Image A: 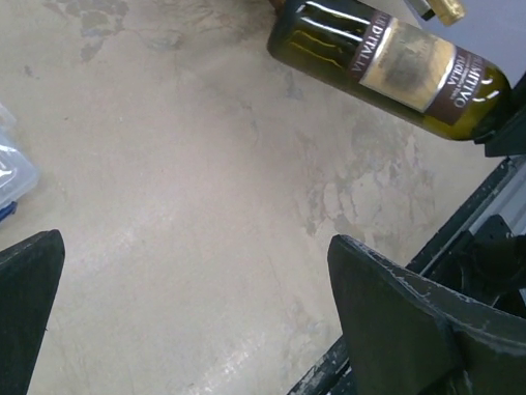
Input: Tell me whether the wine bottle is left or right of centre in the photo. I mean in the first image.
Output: Right.
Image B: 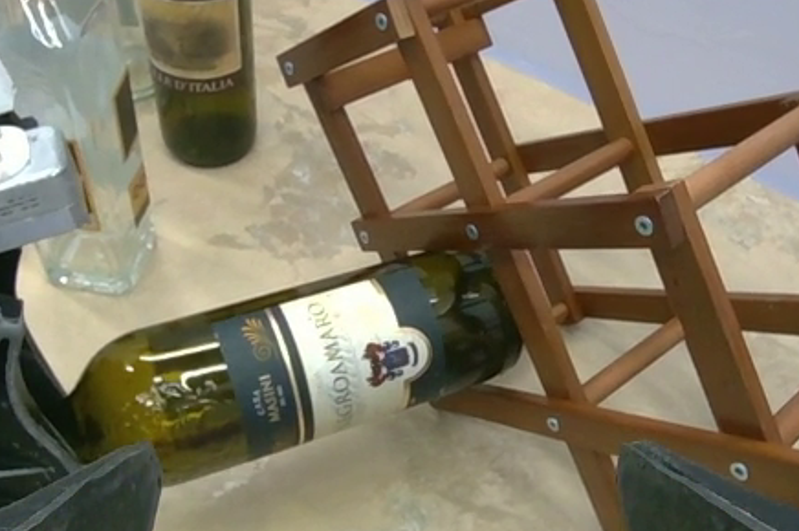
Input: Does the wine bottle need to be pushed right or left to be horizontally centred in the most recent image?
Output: Right.
